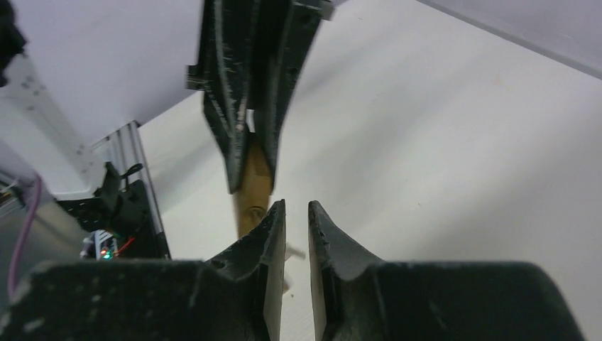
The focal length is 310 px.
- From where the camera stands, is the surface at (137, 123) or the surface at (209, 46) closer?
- The surface at (209, 46)
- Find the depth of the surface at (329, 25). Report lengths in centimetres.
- About 73.3 cm
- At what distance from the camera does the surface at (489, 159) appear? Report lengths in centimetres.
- About 43.5 cm
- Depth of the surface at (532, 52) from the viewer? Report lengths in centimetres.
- About 51.8 cm
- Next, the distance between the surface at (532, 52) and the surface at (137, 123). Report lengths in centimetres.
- About 83.9 cm
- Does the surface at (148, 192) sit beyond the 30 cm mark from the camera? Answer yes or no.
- Yes
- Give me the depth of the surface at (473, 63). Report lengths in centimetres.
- About 54.1 cm
